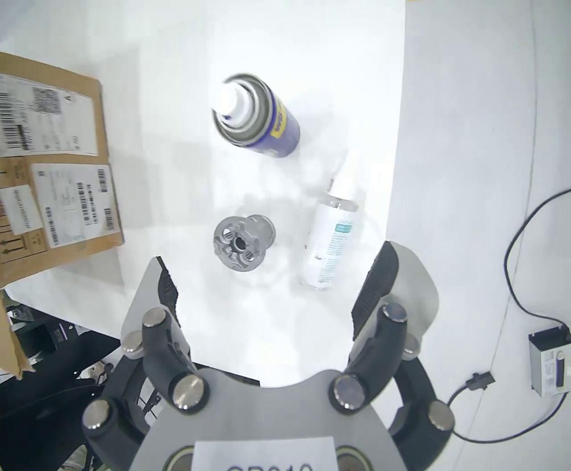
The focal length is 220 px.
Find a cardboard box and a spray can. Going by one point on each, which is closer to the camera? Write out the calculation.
Cardboard box: at (58, 208), depth ≈ 24.6 cm
Spray can: at (248, 115), depth ≈ 13.5 cm
Comparison: 13.5 < 24.6
Closer to the camera: spray can
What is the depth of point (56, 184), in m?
0.242
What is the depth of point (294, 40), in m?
0.200
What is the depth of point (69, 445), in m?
0.648
